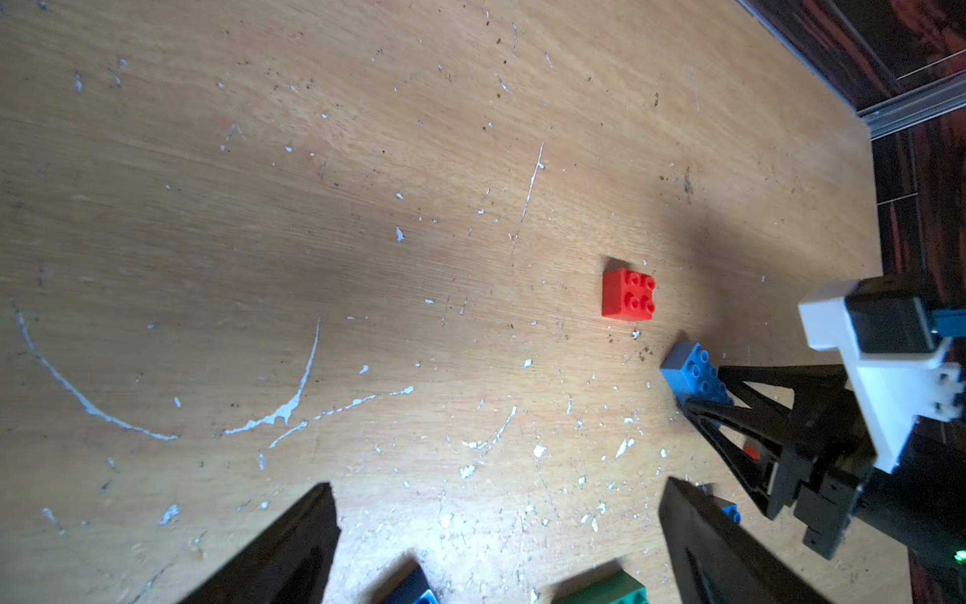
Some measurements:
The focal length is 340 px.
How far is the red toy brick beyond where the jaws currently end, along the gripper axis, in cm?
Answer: ~16.5cm
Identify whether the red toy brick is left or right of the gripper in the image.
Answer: right
